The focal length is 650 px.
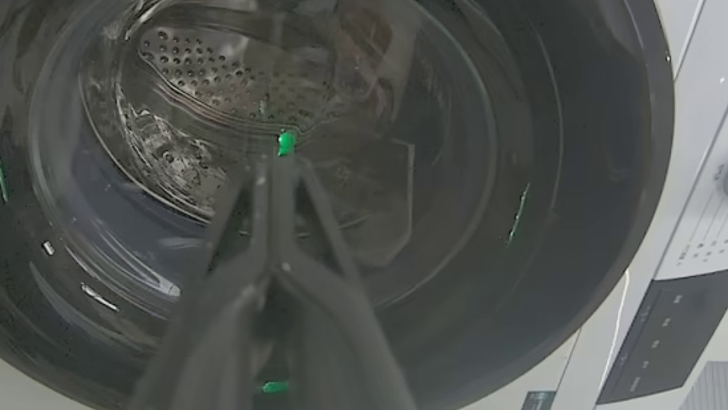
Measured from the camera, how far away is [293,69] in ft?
1.417

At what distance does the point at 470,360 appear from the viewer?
1.672 ft

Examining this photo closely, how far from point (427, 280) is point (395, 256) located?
30 millimetres

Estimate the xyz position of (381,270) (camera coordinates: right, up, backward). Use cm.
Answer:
(1.1, -4.9, -51.0)

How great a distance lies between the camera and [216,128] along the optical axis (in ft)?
1.517

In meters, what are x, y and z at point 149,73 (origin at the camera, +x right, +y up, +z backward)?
(-0.147, 0.090, -0.428)

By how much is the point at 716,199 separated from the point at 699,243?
0.045 m

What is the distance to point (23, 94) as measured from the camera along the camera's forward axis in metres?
0.389

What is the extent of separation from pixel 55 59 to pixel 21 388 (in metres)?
0.364

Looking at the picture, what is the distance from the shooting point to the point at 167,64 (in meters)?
0.425

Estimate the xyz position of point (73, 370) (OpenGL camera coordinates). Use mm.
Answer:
(-227, -130, -501)

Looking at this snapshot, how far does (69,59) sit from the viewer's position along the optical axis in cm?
39.0

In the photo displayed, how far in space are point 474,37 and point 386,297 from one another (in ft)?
0.703

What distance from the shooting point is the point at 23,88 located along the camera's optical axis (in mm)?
385

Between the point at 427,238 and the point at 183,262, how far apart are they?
7.66 inches

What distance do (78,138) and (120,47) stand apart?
0.079m

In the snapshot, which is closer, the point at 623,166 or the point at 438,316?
the point at 623,166

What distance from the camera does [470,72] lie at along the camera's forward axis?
397mm

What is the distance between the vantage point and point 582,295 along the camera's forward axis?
0.470 meters

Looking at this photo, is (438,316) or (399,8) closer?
(399,8)
